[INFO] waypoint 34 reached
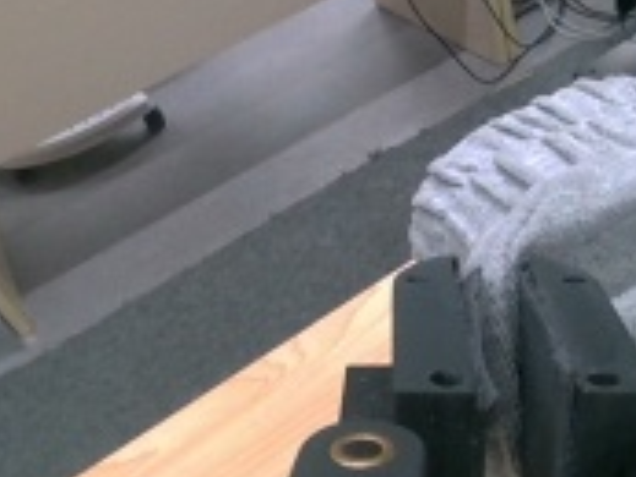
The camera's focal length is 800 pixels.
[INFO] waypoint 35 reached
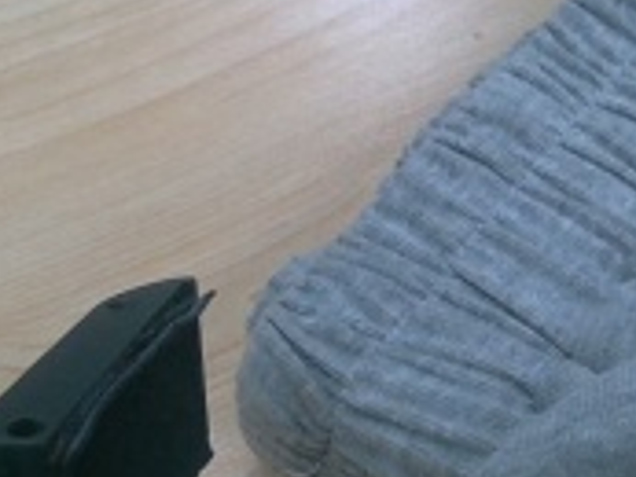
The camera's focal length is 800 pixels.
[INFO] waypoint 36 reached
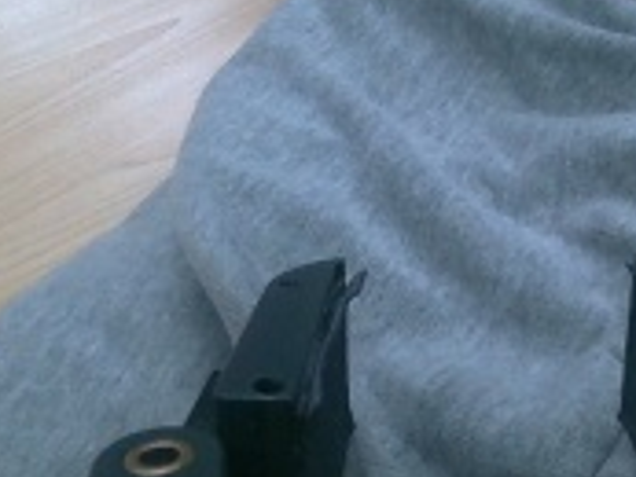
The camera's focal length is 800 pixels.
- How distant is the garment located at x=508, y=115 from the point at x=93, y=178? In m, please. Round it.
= 0.1
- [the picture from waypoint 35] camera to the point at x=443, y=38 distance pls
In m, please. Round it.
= 0.2
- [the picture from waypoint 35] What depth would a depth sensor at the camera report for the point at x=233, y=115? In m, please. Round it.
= 0.2
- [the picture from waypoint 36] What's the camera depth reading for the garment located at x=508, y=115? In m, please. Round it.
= 0.2
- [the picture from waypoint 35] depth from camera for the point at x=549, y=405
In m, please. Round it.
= 0.1
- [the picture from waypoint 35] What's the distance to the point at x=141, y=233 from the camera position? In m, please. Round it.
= 0.2
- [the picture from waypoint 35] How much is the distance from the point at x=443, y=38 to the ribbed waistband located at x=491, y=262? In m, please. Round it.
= 0.1
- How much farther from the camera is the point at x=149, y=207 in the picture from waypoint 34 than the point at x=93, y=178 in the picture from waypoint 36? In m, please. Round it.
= 1.5
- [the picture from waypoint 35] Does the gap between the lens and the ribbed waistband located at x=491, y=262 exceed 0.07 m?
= Yes
